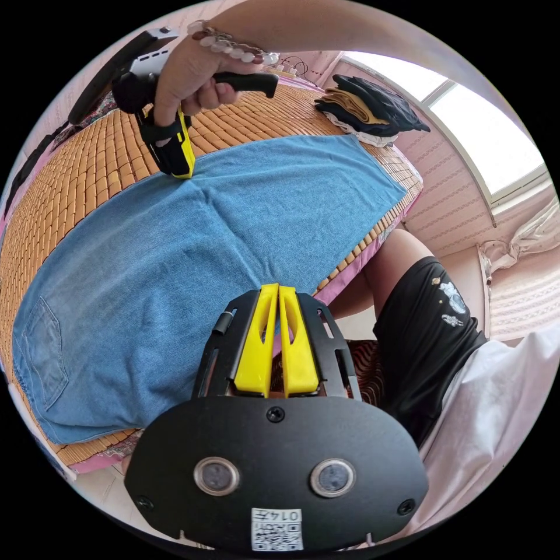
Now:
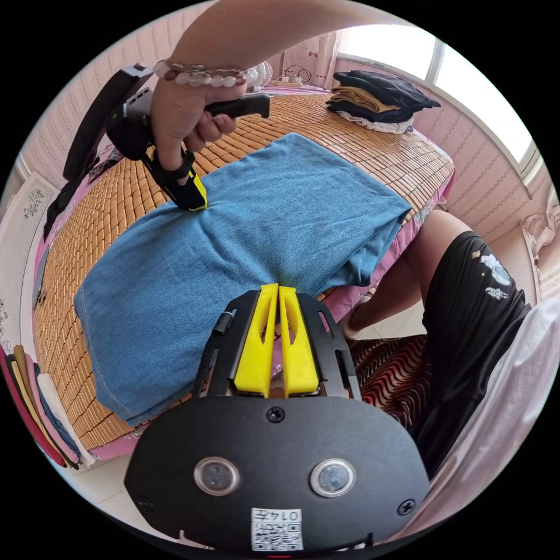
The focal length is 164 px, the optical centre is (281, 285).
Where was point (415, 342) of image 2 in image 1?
[364, 346]
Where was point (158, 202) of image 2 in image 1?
[112, 185]
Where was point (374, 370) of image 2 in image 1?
hidden
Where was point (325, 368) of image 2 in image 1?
on the gripper
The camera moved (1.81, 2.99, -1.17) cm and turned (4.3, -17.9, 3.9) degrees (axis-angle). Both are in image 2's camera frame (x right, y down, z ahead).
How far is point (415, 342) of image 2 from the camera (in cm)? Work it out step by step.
In image 1: (364, 346)
Lens distortion: too large to triangulate
Depth ≈ 25.4 cm
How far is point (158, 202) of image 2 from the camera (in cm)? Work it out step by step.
In image 1: (112, 185)
Lens distortion: too large to triangulate
Depth ≈ 22.5 cm
